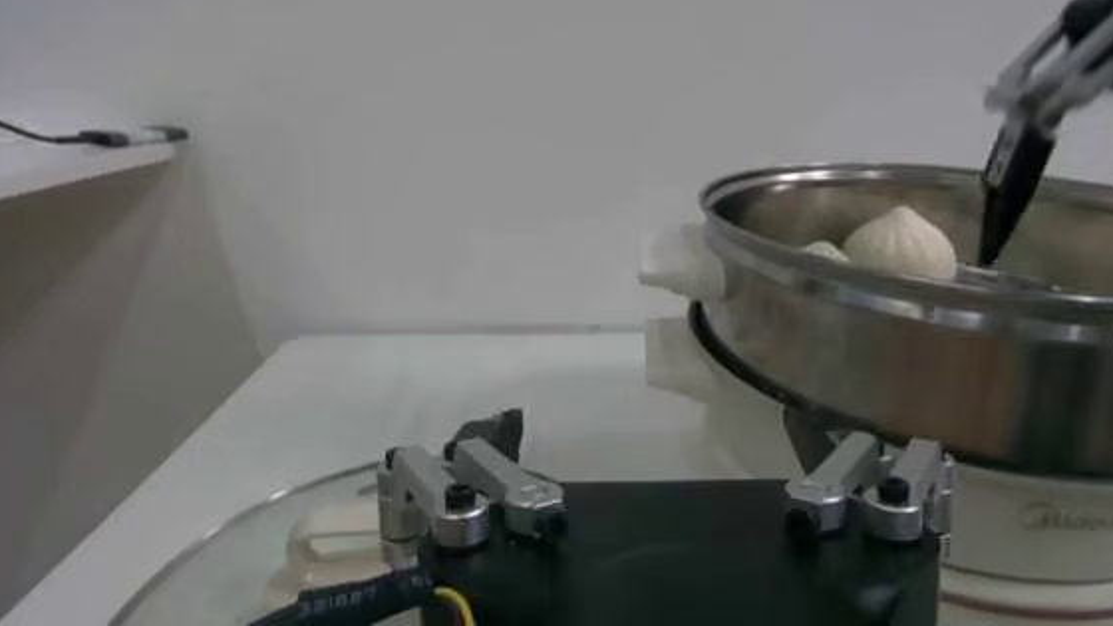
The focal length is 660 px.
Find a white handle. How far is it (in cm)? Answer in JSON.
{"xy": [680, 269], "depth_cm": 34.1}
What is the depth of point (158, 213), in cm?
66.3
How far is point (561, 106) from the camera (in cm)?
65.2
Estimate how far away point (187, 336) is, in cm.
70.4
